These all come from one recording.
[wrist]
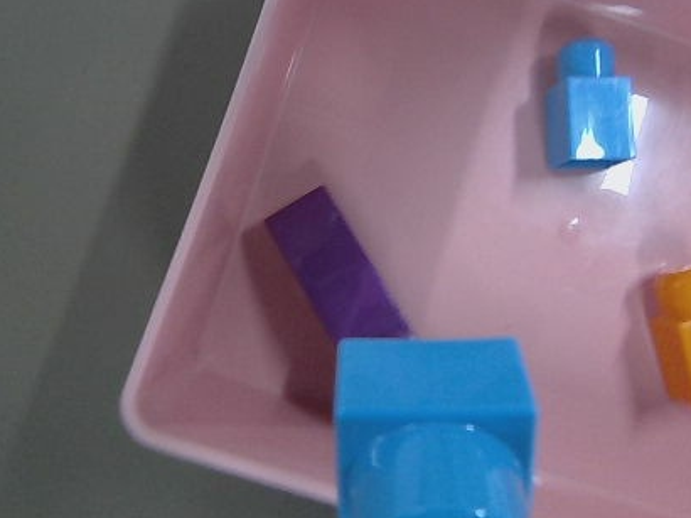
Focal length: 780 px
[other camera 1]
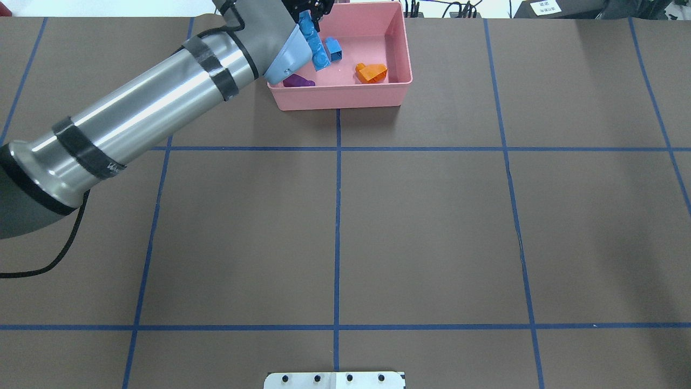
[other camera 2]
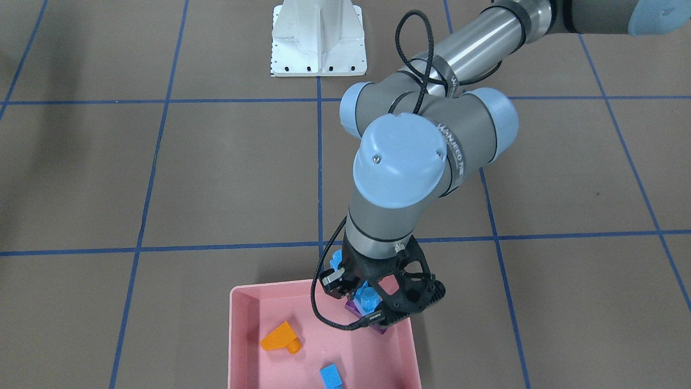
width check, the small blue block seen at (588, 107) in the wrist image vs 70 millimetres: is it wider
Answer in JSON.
{"result": false}
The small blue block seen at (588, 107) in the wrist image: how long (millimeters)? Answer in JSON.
{"result_mm": 62}
